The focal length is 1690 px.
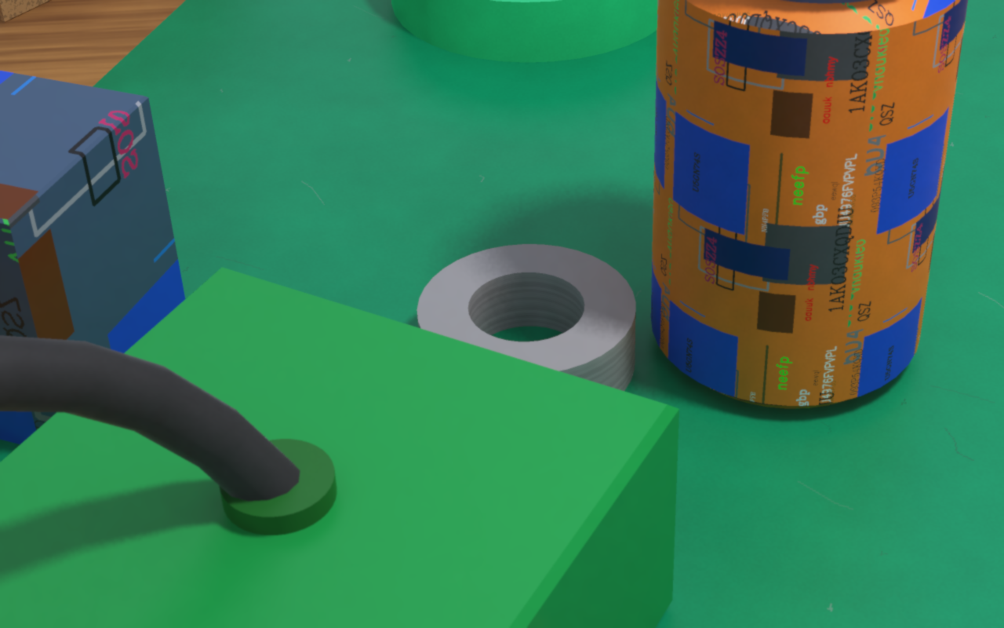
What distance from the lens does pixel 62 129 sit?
1.435ft

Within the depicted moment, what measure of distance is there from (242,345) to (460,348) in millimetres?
49

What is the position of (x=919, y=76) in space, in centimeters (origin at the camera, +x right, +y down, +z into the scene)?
(9.7, -5.5, 39.5)

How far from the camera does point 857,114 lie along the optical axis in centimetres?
39.4

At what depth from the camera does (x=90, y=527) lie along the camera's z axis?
13.25 inches

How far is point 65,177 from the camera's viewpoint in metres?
0.422

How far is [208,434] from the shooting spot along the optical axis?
32.2 centimetres

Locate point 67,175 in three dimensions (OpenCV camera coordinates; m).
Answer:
(-0.108, -0.035, 0.423)

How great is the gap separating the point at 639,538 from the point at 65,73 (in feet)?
1.144

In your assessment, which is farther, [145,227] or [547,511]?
[145,227]

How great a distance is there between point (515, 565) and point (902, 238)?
15.4 cm

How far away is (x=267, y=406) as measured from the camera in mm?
365

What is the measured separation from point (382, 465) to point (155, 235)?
0.490 feet

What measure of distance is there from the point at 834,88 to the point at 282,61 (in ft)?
0.930

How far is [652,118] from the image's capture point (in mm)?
579

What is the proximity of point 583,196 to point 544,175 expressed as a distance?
0.018 metres

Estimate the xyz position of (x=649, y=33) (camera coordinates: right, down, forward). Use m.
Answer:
(0.055, -0.104, 0.628)

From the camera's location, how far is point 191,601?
319 mm

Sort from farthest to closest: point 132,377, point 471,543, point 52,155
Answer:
1. point 52,155
2. point 471,543
3. point 132,377

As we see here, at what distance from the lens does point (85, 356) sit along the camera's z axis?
0.299 m

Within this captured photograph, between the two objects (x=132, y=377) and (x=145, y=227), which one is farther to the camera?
(x=145, y=227)

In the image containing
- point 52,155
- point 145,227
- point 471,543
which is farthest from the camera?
point 145,227
